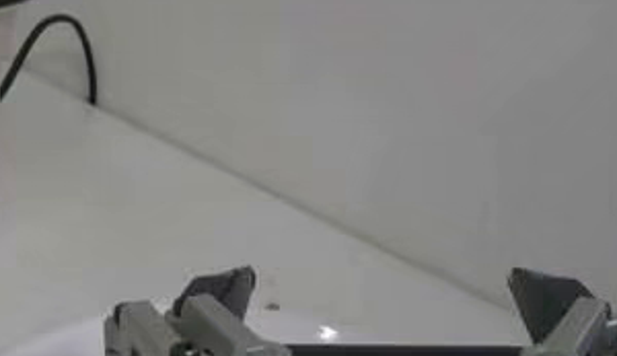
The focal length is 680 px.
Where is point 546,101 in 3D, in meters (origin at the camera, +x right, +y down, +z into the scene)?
(0.177, -0.057, 0.487)

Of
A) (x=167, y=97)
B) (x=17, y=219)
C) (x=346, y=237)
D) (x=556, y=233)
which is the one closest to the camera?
(x=17, y=219)

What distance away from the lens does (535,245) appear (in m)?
0.519

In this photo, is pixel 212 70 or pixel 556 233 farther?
pixel 212 70

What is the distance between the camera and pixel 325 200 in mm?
586

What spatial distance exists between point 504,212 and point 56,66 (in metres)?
0.455

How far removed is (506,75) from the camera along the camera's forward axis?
0.494 m

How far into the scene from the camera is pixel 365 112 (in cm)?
55.1

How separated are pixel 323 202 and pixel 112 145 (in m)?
0.192

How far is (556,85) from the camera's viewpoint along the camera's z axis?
0.480 m

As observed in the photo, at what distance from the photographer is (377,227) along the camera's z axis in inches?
22.50

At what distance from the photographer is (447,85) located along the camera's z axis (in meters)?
0.515

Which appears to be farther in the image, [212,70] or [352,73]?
[212,70]

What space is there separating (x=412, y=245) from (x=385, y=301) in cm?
7.1

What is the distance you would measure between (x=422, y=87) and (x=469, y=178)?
0.081 meters

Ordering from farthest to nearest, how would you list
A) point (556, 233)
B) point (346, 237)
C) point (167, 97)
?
point (167, 97)
point (346, 237)
point (556, 233)

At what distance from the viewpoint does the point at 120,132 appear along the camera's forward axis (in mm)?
627

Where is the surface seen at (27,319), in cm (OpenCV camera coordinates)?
(-15.0, 7.5, 38.0)

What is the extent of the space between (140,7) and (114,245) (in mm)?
252

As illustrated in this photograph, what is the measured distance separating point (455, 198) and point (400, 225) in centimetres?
5.4

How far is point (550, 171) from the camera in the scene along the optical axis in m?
0.499

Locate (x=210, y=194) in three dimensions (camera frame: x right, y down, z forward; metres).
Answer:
(-0.081, 0.013, 0.574)

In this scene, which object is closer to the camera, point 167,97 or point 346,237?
point 346,237
